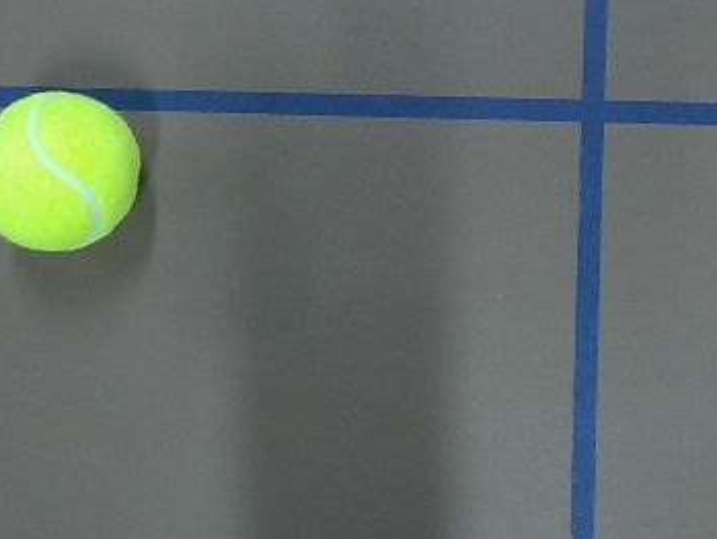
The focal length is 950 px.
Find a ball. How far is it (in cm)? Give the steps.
Position in the image: (56, 169)
Edges: (56, 91), (56, 252)
Size in the image = 252 − 91 = 161 px
Actual size ≈ 6.6 cm
Distance from the camera = focal length × actual size / size in the image = 950 × 6.6 / 161 = 38.9 cm
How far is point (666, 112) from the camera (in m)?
0.42
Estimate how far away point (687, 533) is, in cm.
40.1
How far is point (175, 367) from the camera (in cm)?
42.9
